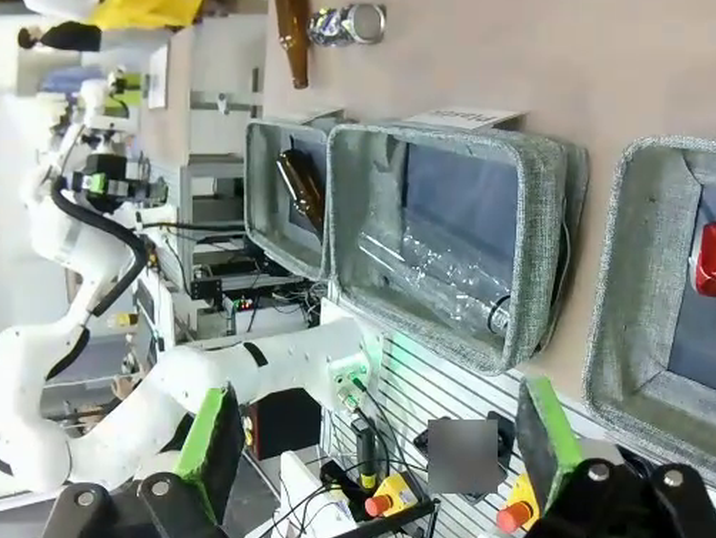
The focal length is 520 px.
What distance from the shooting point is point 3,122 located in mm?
4247

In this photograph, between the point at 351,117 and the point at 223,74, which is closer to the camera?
the point at 351,117

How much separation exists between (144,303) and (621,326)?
272.0cm

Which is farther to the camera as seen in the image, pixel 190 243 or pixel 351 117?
pixel 190 243

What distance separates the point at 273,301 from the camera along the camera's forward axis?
2664mm

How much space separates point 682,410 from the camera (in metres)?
0.36

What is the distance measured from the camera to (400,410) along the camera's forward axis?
0.97m

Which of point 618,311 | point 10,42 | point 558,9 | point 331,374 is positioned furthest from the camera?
point 10,42

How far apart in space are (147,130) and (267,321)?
1.24 m

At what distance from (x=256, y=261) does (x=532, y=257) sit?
2.35m

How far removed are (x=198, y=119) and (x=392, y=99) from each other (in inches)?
79.83

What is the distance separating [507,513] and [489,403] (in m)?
0.19

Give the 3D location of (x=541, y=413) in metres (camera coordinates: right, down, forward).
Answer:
(0.044, 0.035, 0.115)

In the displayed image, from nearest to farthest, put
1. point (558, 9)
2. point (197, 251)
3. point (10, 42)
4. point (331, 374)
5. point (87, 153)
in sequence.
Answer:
point (558, 9), point (87, 153), point (331, 374), point (197, 251), point (10, 42)

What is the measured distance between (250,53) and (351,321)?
173.3cm

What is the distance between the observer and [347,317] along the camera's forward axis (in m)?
1.09

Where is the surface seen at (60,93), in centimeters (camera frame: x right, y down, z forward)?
(-306.9, -178.9, 451.1)

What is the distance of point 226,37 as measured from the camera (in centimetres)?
220.6

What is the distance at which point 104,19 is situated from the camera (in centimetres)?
187.7

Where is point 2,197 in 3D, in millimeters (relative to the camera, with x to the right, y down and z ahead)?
(-3648, -713, 4397)

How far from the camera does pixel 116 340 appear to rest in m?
5.35

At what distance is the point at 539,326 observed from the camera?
462mm
